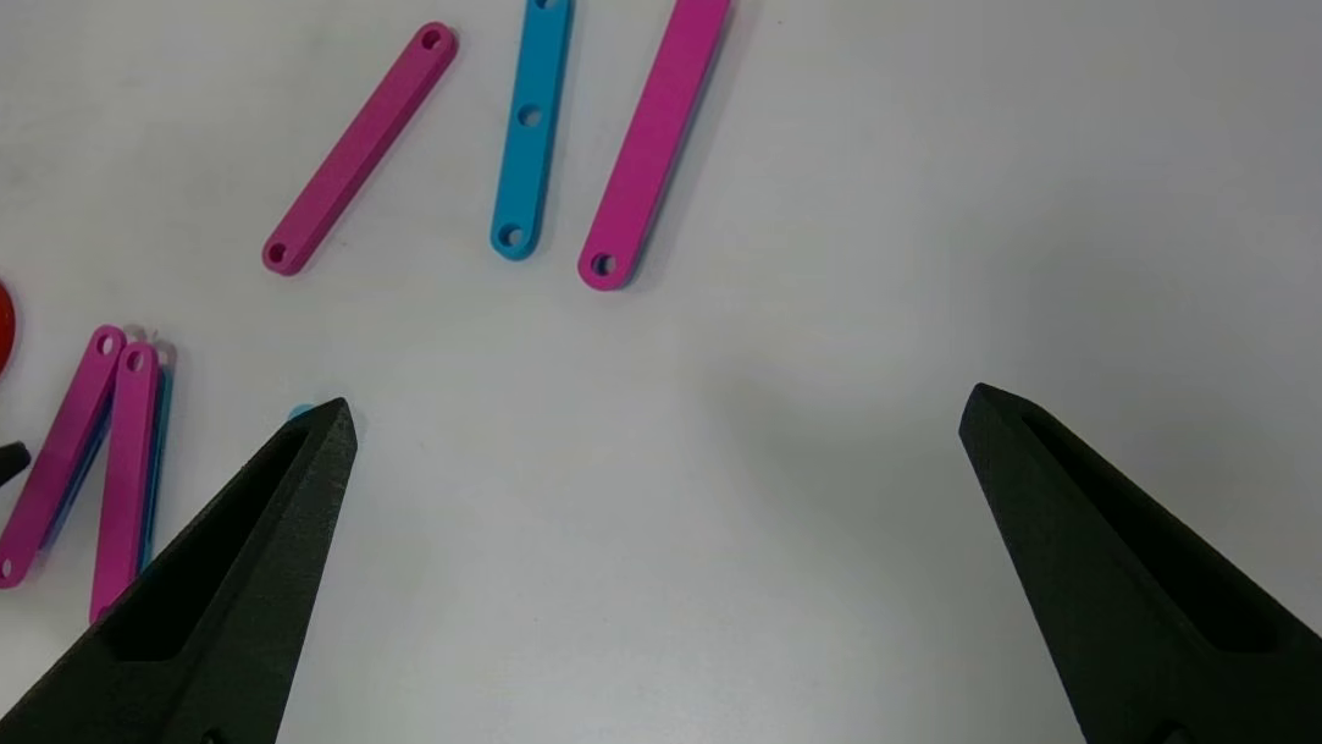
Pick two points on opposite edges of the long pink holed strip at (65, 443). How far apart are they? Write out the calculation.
True size ≈ 13.2 cm
Edge pixels: (0, 587), (118, 329)
Apparent size = √((118 - 0)² + (587 - 329)²) = 284 px
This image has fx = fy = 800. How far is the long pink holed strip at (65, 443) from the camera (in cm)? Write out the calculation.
Depth = focal length · true size / apparent size = 800 · 13.2 / 284 = 37.2 cm
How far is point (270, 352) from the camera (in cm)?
34.7
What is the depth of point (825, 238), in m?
0.285
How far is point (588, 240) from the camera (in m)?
0.297
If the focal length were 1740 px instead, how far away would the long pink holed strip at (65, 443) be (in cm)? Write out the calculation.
Depth = focal length · true size / apparent size = 1740 · 13.2 / 284 = 80.9 cm
